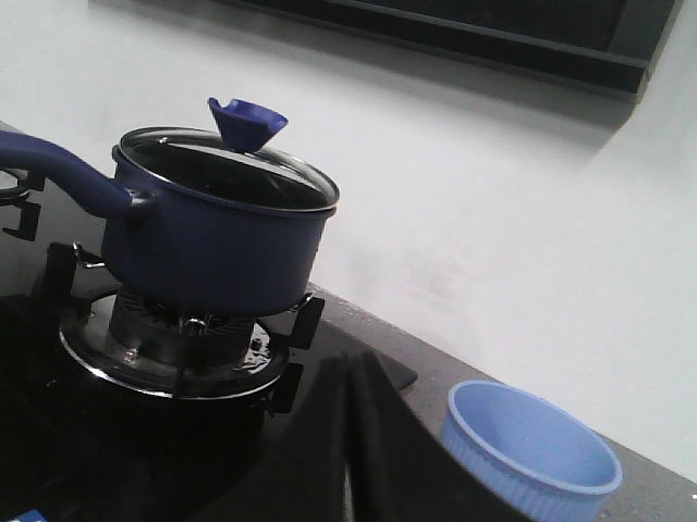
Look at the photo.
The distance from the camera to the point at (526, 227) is 0.550 m.
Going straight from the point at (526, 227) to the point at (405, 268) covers 0.146 m.
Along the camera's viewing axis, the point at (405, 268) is 0.626 m out.
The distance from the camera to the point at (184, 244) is 0.340 m.
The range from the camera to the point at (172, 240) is 0.340 m.
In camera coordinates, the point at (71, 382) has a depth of 0.355 m.
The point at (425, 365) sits 0.549 m from the camera.
